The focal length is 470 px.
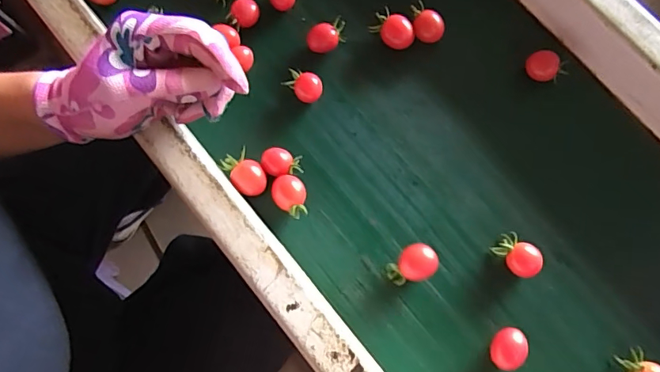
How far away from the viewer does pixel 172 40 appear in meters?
0.278

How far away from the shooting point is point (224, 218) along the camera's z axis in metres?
0.338

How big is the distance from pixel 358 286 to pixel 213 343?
19.3 cm

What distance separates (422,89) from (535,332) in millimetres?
221

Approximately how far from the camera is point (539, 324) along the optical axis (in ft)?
1.216

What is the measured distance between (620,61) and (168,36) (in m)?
0.345

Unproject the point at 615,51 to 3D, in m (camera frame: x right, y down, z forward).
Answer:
(0.228, -0.108, 0.374)

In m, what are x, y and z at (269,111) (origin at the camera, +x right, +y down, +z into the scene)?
(-0.054, -0.066, 0.414)

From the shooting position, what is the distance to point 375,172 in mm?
402

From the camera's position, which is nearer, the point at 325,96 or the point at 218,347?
the point at 325,96

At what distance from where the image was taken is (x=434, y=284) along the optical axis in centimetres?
37.9

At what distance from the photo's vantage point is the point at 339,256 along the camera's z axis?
1.262 ft

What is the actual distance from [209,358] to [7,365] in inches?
10.33

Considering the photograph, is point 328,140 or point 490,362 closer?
point 490,362

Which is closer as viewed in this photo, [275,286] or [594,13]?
[275,286]

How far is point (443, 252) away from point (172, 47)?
0.255 m

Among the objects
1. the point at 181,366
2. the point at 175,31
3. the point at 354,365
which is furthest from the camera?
the point at 181,366

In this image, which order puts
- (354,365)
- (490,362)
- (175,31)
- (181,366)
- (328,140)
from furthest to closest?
(181,366) → (328,140) → (490,362) → (354,365) → (175,31)

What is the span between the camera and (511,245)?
0.368m

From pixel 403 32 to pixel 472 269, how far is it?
0.683 ft

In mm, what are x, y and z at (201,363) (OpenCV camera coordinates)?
(-133, 183, 482)

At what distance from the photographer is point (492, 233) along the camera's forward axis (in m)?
0.387

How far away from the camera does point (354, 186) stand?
1.309ft
